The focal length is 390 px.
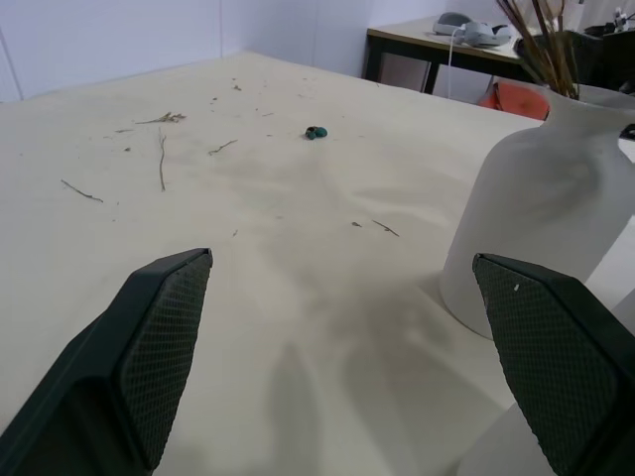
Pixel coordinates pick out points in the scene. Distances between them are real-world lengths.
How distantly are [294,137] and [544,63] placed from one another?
33.8 centimetres

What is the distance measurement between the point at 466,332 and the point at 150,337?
0.22 m

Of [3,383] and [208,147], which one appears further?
[208,147]

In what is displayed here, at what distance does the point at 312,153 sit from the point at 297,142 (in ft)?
0.10

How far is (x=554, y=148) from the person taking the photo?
182mm

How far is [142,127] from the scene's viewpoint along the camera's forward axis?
0.46m

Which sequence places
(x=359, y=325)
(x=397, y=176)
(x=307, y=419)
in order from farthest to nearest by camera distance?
(x=397, y=176)
(x=359, y=325)
(x=307, y=419)

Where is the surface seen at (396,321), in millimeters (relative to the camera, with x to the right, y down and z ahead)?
(50, 53, 248)

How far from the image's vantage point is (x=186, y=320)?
8.5cm

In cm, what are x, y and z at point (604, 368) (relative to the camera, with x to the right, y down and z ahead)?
(4.5, 2.0, 6.0)

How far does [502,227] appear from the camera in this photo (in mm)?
206

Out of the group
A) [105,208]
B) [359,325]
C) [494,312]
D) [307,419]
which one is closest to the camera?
[494,312]

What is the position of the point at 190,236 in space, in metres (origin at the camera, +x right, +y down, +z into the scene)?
(-0.097, -0.002, 0.300)

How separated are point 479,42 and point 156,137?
1.00 meters

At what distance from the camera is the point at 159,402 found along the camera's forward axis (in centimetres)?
7.0

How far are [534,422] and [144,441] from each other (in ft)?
0.24

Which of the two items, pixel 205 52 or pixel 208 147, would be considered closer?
pixel 208 147

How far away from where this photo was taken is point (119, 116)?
0.48 meters

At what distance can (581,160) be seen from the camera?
178 millimetres

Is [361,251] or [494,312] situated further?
[361,251]

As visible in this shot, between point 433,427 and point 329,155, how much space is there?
324mm

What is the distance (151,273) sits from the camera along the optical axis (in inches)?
3.10

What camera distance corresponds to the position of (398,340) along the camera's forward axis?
23.4 centimetres
